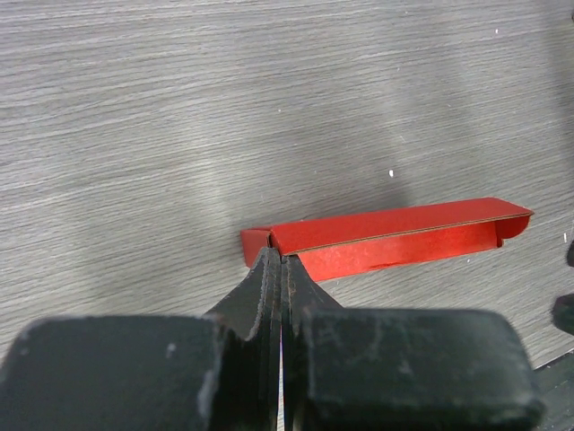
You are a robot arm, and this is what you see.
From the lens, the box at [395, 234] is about 15 cm away.
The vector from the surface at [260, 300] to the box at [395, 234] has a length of 8 cm.
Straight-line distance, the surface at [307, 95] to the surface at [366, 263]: 14 cm.
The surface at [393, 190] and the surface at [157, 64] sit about 18 cm from each other.
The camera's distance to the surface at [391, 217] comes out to 16 cm.
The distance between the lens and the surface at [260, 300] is 9 cm.
